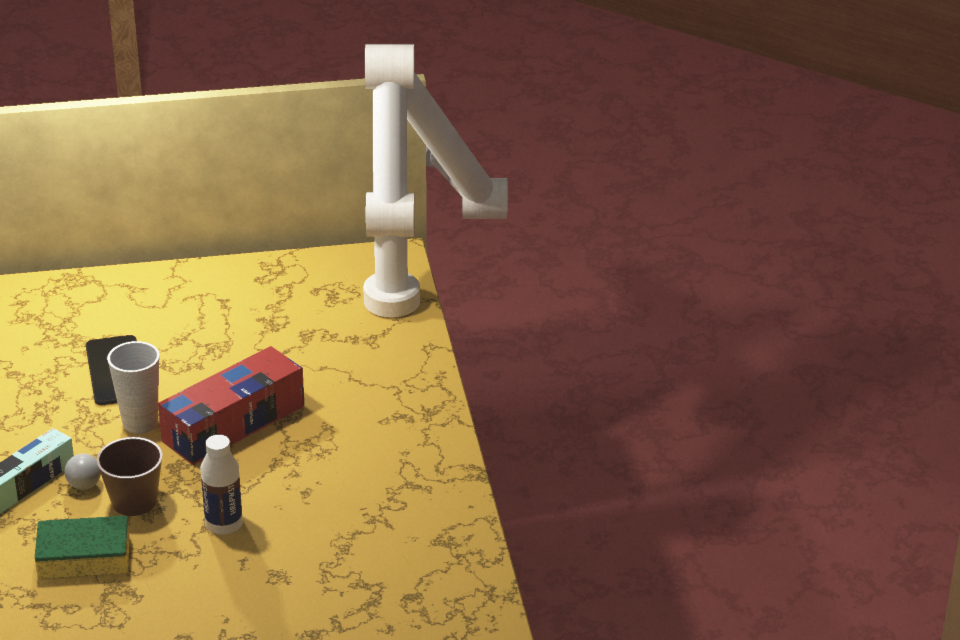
[INFO] farther from lens, the spot at pixel [783, 502] or the cup at pixel [136, 384]: the spot at pixel [783, 502]
[INFO] d(the box at pixel [232, 403], the spot at pixel [39, 551]): 1 foot
[INFO] measured depth of the ball at pixel [82, 471]: 10 feet
[INFO] the box at pixel [232, 403] range from camera: 10 feet
[INFO] the spot at pixel [126, 440] distance from lens: 10 feet
[INFO] the spot at pixel [210, 507] depth from viewpoint: 9 feet
[INFO] depth reading for the spot at pixel [71, 484]: 10 feet
